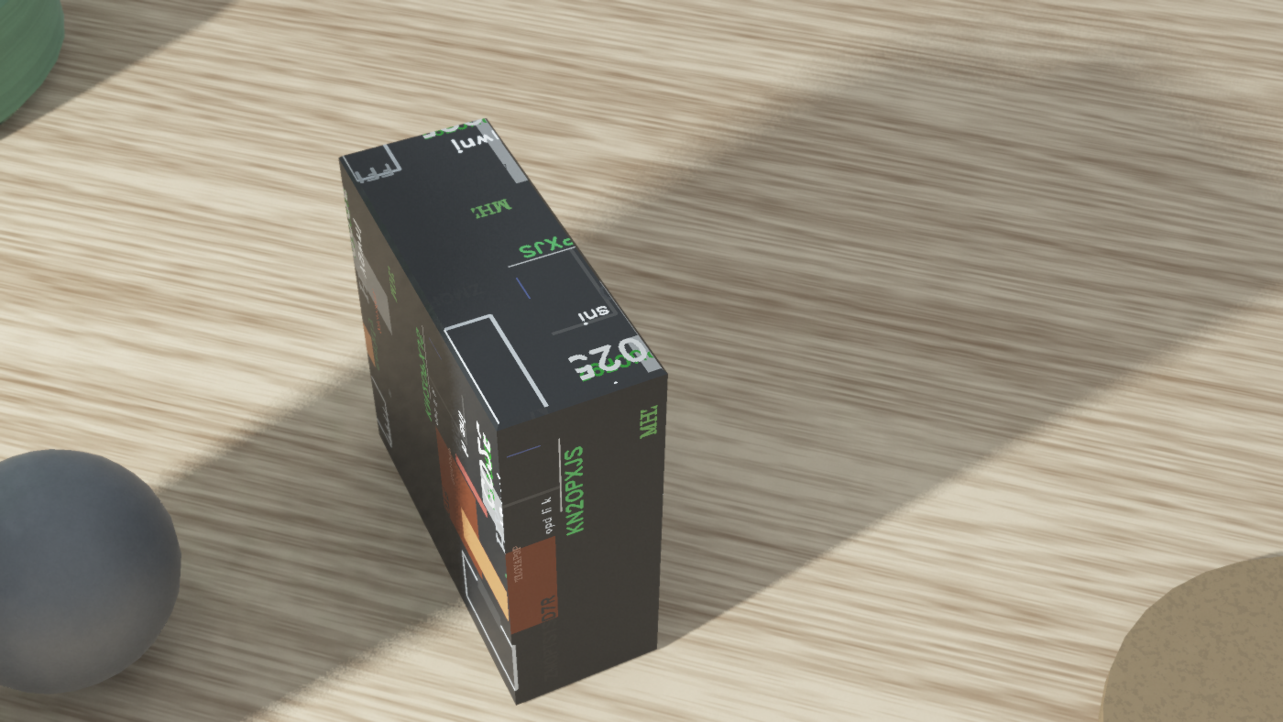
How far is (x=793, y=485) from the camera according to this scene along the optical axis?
1.056 feet

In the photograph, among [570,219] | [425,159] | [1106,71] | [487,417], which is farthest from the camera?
[1106,71]

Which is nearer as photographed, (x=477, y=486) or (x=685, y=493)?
(x=477, y=486)

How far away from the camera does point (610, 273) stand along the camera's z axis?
368 millimetres

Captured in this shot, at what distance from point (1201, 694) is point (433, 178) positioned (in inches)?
6.54

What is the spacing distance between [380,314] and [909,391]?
0.12 m

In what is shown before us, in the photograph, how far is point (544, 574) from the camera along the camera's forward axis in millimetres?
260

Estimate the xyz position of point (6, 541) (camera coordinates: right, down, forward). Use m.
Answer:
(-0.104, 0.030, 0.256)

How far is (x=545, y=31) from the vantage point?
443mm

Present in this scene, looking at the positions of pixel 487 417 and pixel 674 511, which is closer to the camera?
pixel 487 417

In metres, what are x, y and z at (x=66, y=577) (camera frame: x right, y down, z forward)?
(-0.095, 0.036, 0.257)

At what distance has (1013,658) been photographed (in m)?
0.29

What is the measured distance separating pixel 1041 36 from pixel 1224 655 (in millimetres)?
215

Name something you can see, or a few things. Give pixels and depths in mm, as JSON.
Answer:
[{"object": "box", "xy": [511, 404], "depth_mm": 234}]

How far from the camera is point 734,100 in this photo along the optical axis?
0.42 meters

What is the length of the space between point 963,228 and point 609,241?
8.7cm

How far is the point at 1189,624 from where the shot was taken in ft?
0.96

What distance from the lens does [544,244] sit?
0.856ft
